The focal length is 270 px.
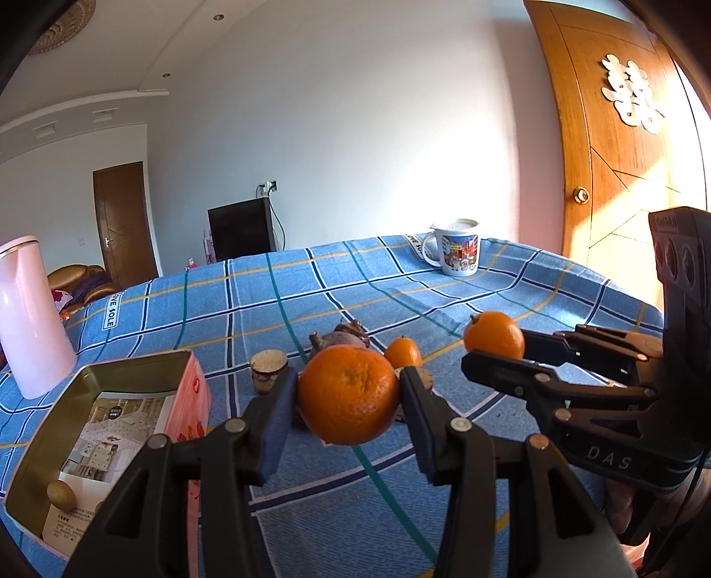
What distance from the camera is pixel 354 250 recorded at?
516 mm

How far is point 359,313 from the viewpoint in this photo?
360 mm

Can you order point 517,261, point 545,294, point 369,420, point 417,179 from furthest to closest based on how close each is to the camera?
point 417,179, point 517,261, point 545,294, point 369,420

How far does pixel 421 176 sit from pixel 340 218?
0.526 m

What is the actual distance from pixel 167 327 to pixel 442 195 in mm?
1172

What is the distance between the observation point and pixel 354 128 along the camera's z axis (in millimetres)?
1212

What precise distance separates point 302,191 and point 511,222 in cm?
118.3

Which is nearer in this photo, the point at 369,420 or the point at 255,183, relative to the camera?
the point at 369,420

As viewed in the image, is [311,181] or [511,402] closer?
[511,402]

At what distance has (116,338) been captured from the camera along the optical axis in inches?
12.32

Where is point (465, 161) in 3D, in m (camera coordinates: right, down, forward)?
(0.516, -0.626, 0.989)

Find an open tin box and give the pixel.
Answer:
(105,427)

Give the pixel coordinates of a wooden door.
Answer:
(613, 147)

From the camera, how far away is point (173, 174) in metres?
2.473

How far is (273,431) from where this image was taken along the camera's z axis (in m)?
0.077

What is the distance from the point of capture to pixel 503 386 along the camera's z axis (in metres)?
0.112

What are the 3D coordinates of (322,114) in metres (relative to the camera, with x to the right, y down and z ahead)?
(-0.142, -1.074, 1.268)

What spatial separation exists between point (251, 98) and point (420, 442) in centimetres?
222.4

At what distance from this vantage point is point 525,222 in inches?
36.69
